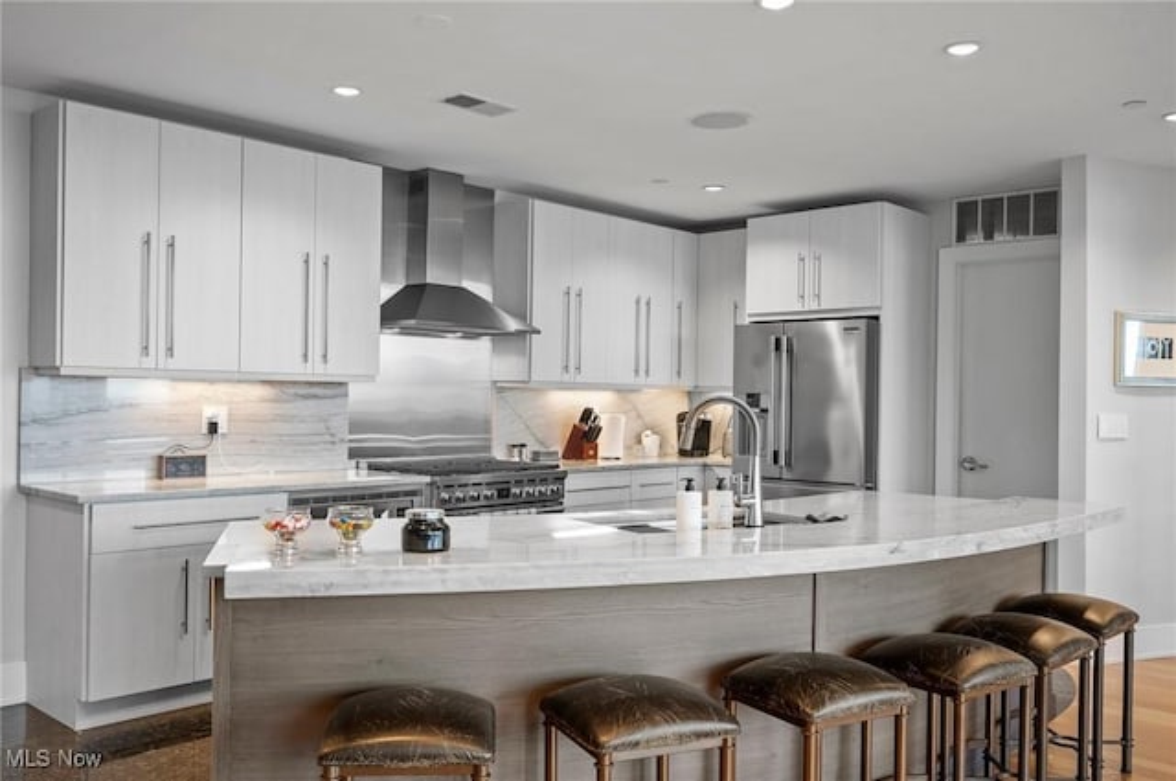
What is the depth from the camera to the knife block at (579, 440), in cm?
673.8
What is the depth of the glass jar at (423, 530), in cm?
261.1
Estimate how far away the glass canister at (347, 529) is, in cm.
254.5
